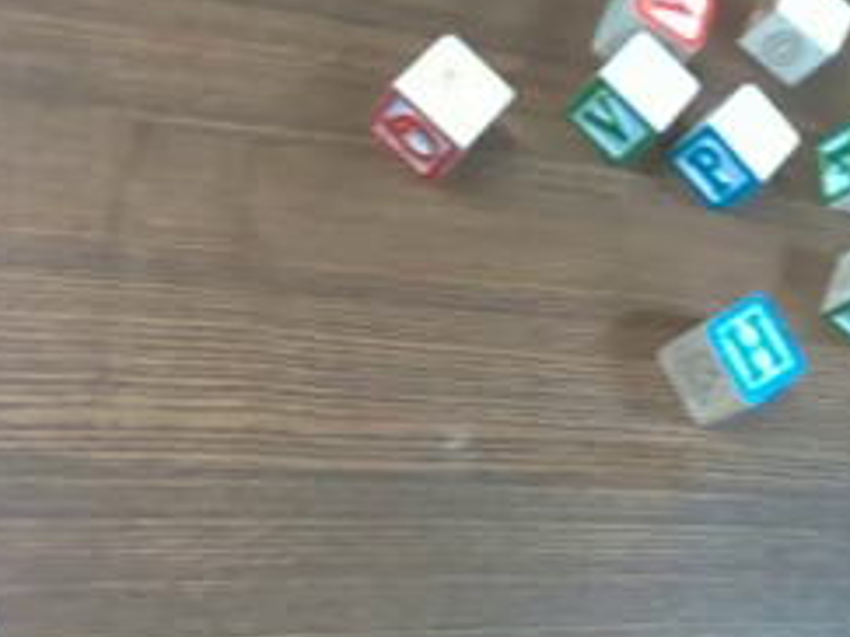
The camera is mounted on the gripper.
will need to grip the blue-edged cube located at (736, 358), how wide is it
In cm, please. Answer: 3.0
How long is the blue-edged cube located at (736, 358), measured along its longest visible side (cm)? Answer: 4.3
Estimate how far from the lens the blue-edged cube located at (736, 358) is. In cm, please. Answer: 36.9
